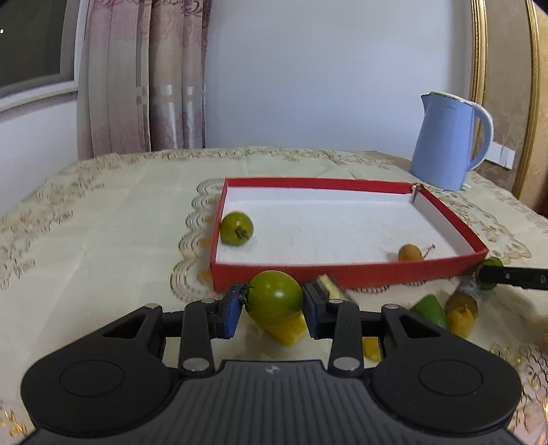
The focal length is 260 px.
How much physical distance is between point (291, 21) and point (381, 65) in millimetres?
463

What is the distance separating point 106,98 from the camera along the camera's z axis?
61.7 cm

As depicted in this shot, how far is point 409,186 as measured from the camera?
382mm

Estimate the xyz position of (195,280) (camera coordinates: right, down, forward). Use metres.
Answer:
(-0.071, 0.047, 0.224)

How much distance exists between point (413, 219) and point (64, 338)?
0.441 m

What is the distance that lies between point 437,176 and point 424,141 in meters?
0.091

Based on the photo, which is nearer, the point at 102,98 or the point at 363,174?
the point at 363,174

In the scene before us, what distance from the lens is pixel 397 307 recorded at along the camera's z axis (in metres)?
0.091

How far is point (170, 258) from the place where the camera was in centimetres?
24.6

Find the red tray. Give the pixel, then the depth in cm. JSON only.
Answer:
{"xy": [343, 275], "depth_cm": 20.8}

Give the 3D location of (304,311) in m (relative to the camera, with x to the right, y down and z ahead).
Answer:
(0.017, 0.043, 0.127)

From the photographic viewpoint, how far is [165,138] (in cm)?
83.3

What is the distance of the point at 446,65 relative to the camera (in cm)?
76.5

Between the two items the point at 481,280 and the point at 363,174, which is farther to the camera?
the point at 363,174

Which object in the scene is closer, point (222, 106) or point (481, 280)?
point (481, 280)

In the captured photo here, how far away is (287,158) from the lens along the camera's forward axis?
55.1 cm

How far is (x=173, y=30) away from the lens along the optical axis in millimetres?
650

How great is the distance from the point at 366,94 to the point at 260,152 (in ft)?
2.451
